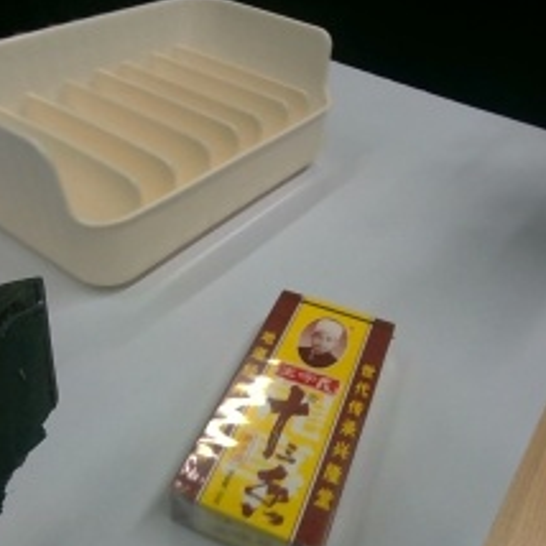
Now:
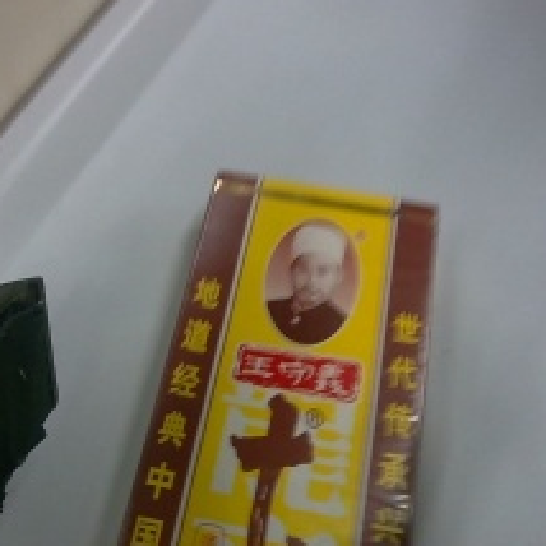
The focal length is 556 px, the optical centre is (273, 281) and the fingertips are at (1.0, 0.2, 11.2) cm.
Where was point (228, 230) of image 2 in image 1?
[283, 313]
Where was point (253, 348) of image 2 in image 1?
[287, 364]
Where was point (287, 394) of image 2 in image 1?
[300, 385]
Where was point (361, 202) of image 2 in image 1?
[354, 315]
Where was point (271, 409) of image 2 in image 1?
[291, 390]
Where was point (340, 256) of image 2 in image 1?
[339, 335]
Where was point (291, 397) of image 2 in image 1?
[302, 387]
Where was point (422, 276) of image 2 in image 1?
[380, 351]
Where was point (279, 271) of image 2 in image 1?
[306, 335]
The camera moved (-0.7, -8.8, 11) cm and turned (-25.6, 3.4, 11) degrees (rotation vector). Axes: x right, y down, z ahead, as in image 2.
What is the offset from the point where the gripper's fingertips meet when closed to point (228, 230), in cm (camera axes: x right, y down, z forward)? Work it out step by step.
Same point in image 1: (283, 313)
Lens distortion: small
With the camera's turn undone = (283, 313) rotated by (25.6, -3.4, -11) degrees = (230, 55)
Shift in y = 55 - 230 = -175 px
Pixels from centre = 55 - 281 = -226 px
Depth = (focal length · move down - pixels from centre · move ahead) / shift = (556 · (-8.8) - (-226) · 11) / (-175) = (-4892.8 - (-2486)) / (-175) = -2406.8 / (-175) = 13.8 cm
Right of the camera = (x - centre x) · depth / focal length = (228 - 273) · 13.8 / 556 = -1.1 cm
Down from the camera = (y - centre y) · depth / focal length = (230 - 281) · 13.8 / 556 = -1.3 cm
Offset = (right, down, depth) - fingertips = (-1.1, -1.3, 13.8) - (1.0, 0.2, 11.2) = (-2.1, -1.5, 2.6) cm
If I closed now, would that point be between the fingertips? no
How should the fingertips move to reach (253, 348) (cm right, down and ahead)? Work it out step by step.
Same point in image 1: (287, 364)
Lens distortion: small
With the camera's turn undone = (287, 364) rotated by (25.6, -3.4, -11) degrees = (245, 110)
Shift in y = 110 - 348 = -238 px
Pixels from centre = 110 - 281 = -171 px
Depth = (focal length · move down - pixels from centre · move ahead) / shift = (556 · (-8.8) - (-171) · 11) / (-238) = (-4892.8 - (-1881)) / (-238) = -3011.8 / (-238) = 12.7 cm
Right of the camera = (x - centre x) · depth / focal length = (253 - 273) · 12.7 / 556 = -0.5 cm
Down from the camera = (y - centre y) · depth / focal length = (348 - 281) · 12.7 / 556 = 1.5 cm
Offset = (right, down, depth) - fingertips = (-0.5, 1.5, 12.7) - (1.0, 0.2, 11.2) = (-1.5, 1.3, 1.5) cm
If I closed now, would that point be between the fingertips? maybe
